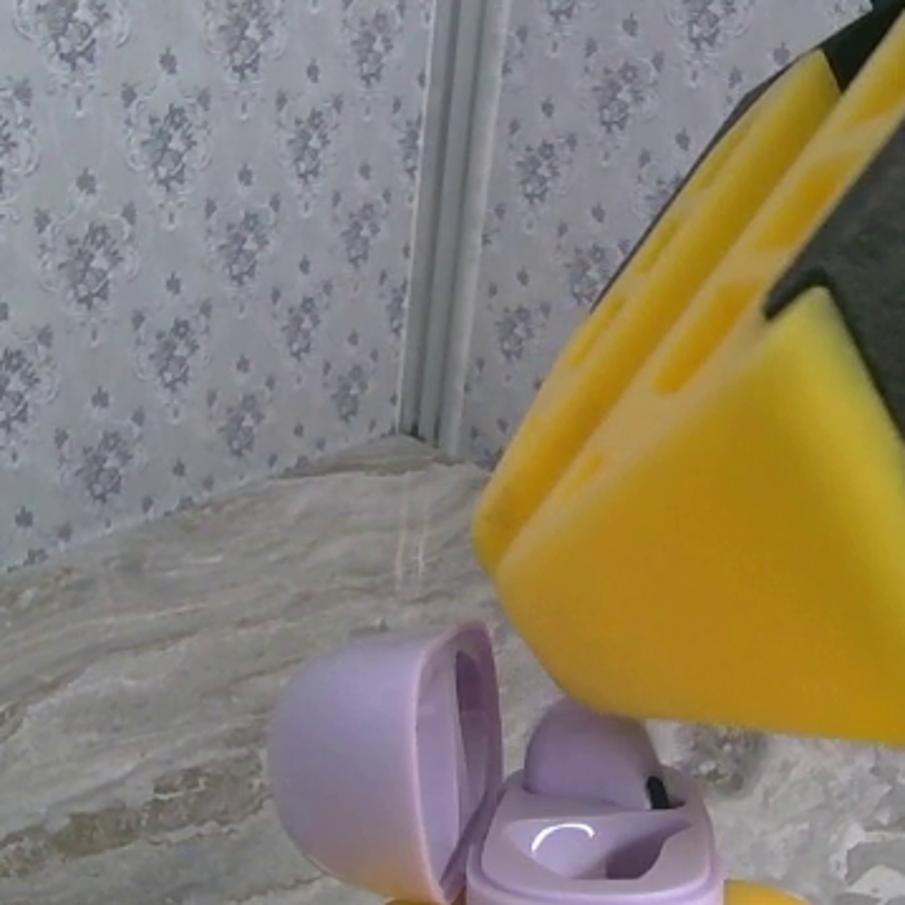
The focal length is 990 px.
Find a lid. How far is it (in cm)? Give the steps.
Location: (386, 727)
Edges: (384, 639), (384, 893)
Size in the image = 893 - 639 = 254 px
Actual size: about 2.0 cm
Distance from the camera = focal length * actual size / size in the image = 990 * 2.0 / 254 = 7.8 cm
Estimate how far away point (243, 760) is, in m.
0.478
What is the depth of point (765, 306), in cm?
6.2
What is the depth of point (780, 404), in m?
0.061
